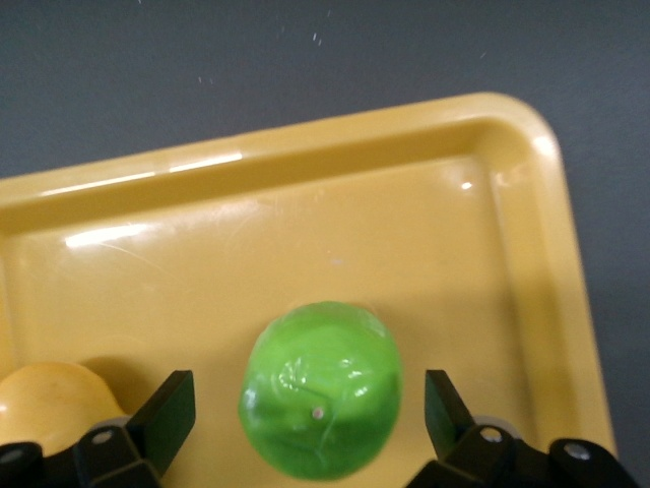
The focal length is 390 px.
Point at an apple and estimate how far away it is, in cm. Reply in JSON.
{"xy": [322, 392], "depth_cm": 14.5}
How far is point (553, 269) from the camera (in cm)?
18.9
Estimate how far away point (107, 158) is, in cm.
21.7
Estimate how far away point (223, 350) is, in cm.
21.2
